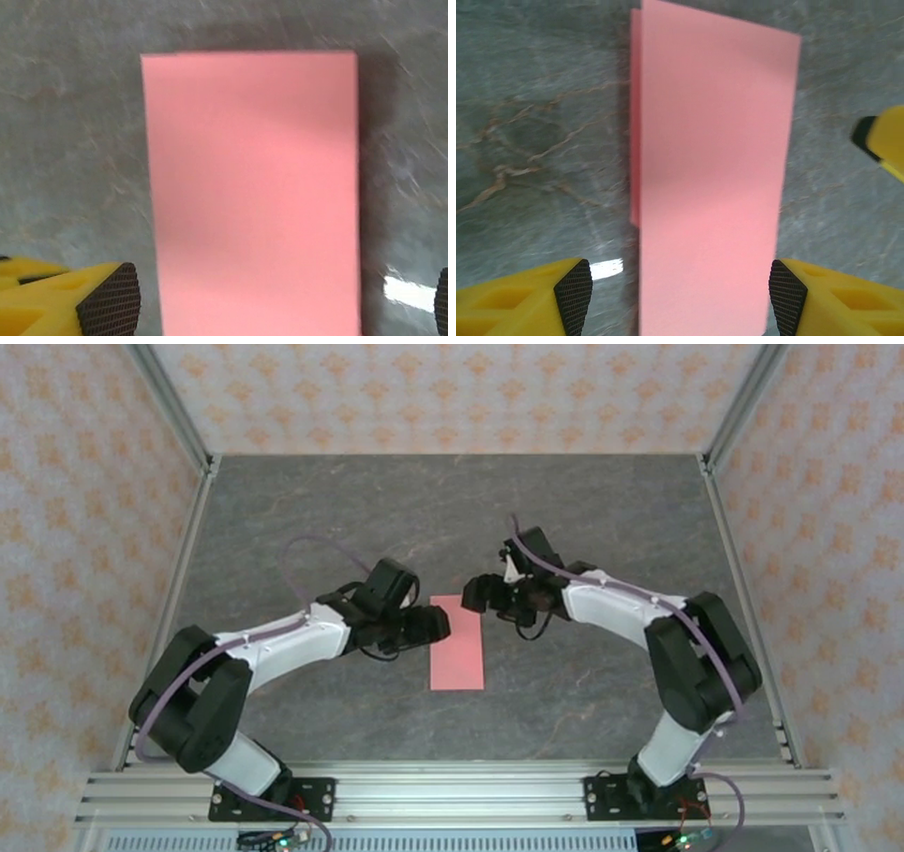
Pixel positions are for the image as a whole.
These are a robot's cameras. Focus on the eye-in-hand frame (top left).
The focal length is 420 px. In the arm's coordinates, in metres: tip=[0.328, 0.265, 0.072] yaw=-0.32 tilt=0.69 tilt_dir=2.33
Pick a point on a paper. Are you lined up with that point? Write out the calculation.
Paper: pixel (250, 215)
Going straight down, the gripper lands at: (383, 214)
Gap right in the image ≈ -0.044 m
Gap up in the image ≈ -0.006 m
Image right, in the arm's axes = (cos(yaw), sin(yaw)) = (cos(-0.32), sin(-0.32)) = (0.949, -0.315)
Image up, in the arm's axes = (-sin(yaw), cos(yaw)) = (0.315, 0.949)
Move = gap right × image right + gap up × image up = -0.044 × (0.949, -0.315) + (-0.006) × (0.315, 0.949) = (-0.044, 0.008) m
Goal = tip + move = (0.328, 0.265) + (-0.044, 0.008) = (0.284, 0.273) m
Length of the move = √((-0.044)² + 0.008²) = 0.045 m
Lined up (within 0.02 m)? 0.045 ≥ 0.02, so no
